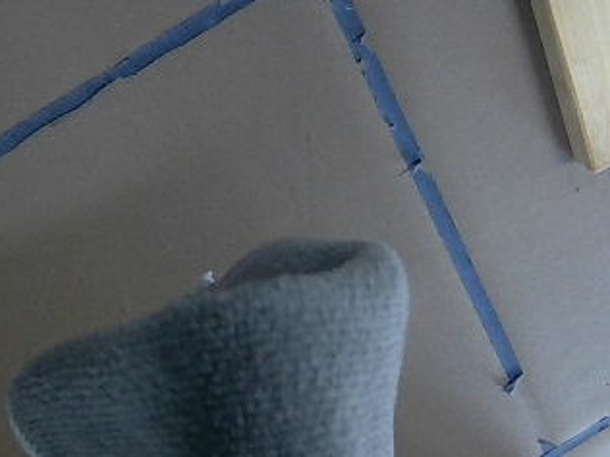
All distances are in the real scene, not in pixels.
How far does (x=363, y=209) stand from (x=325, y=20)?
10.6 cm

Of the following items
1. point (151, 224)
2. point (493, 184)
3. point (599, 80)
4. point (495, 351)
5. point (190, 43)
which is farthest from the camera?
point (495, 351)

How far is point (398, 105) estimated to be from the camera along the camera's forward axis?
0.445 meters

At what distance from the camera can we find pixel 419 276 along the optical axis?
0.506 metres

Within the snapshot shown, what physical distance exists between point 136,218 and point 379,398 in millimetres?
305

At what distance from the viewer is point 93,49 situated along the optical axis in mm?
380

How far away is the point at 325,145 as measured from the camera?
443mm

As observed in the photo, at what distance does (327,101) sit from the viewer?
16.97 inches

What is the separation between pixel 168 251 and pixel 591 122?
22.6cm

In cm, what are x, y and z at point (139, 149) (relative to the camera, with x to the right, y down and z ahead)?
(-7.6, -3.7, 41.0)

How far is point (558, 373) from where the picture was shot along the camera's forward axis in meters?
0.583

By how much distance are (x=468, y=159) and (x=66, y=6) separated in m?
0.221

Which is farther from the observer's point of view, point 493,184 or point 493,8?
point 493,184

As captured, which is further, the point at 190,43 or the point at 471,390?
the point at 471,390

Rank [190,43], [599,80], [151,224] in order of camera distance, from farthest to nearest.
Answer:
[599,80] → [151,224] → [190,43]

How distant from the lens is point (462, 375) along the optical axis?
0.555 meters

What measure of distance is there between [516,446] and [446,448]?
0.053 meters

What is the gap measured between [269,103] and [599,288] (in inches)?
10.04

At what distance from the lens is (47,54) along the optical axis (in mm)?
374

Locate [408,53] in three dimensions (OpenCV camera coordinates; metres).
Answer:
(0.049, -0.084, 0.432)

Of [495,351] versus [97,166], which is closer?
[97,166]

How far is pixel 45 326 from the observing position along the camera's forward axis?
1.441 feet

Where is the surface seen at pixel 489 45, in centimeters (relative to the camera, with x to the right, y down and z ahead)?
(9.0, -9.0, 44.6)
